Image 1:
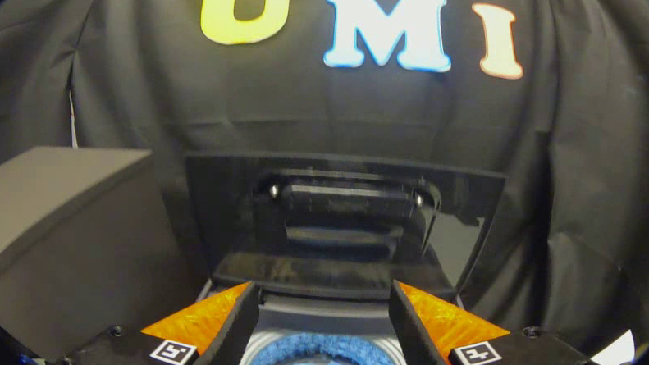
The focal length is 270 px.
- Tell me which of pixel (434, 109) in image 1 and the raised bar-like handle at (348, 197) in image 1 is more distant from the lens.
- Pixel (434, 109) in image 1.
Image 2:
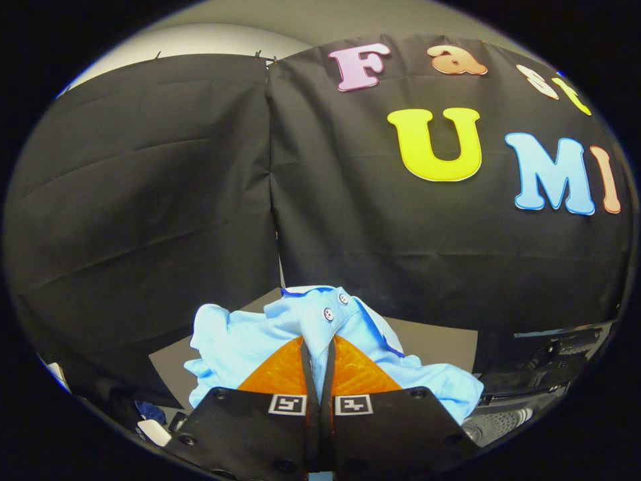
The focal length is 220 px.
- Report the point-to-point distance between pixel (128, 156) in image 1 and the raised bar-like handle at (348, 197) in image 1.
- 10.8 inches.
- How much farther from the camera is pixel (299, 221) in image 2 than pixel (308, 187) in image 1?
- 22.8 inches.
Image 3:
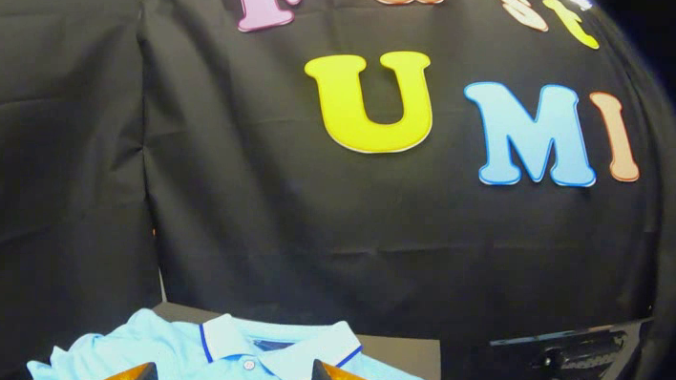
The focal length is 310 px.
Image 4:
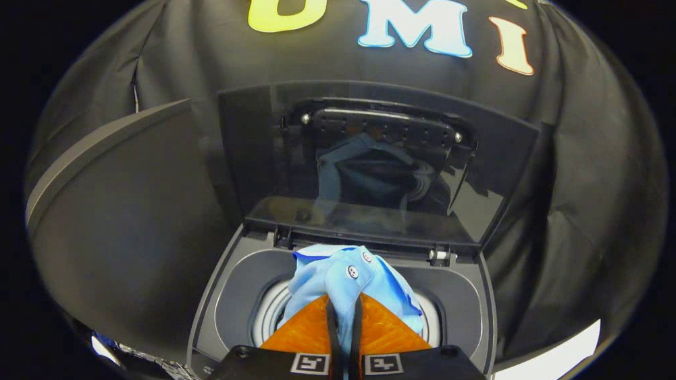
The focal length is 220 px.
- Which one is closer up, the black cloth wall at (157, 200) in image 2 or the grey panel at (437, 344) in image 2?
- The grey panel.
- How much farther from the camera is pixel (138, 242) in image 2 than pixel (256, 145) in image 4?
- 10.8 inches.
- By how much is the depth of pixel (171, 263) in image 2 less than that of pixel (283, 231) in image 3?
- 8.1 inches.
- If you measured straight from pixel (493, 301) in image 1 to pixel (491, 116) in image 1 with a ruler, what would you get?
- 32.1 inches.
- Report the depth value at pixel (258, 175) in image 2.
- 30.5 inches.
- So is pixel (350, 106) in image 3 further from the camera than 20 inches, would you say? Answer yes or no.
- Yes.
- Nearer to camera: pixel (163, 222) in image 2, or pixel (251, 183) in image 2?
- Pixel (163, 222) in image 2.
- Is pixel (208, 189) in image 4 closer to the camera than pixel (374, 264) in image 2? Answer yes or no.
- Yes.
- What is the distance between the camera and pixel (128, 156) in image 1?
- 10.6 inches.
